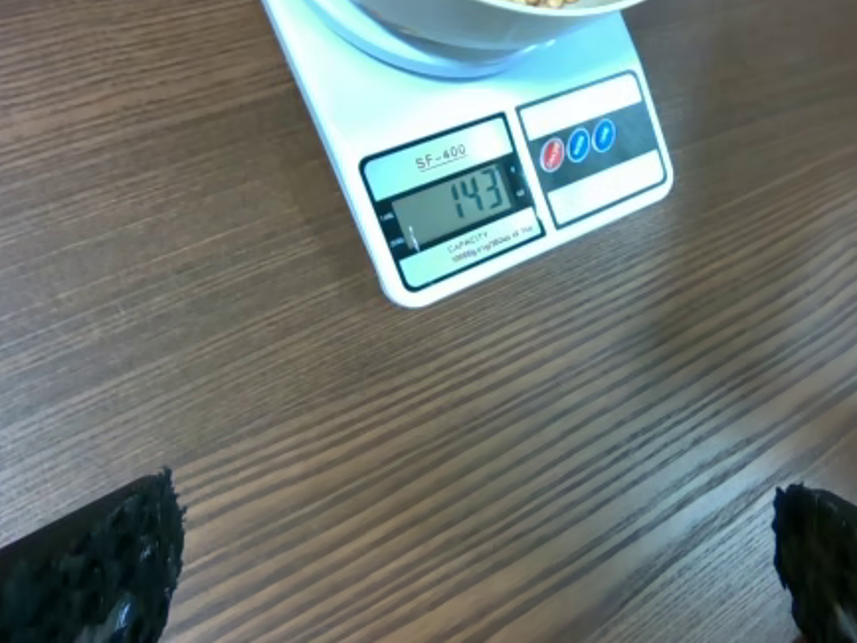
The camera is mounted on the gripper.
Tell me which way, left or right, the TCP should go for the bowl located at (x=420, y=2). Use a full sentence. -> The side of the gripper that the bowl is on is the left.
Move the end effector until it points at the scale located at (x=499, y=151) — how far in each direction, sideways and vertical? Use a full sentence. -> Along its own axes, the gripper should go toward the scale by 0.003 m right and 0.006 m up.
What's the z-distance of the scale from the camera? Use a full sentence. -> In camera coordinates, the scale has a depth of 0.268 m.
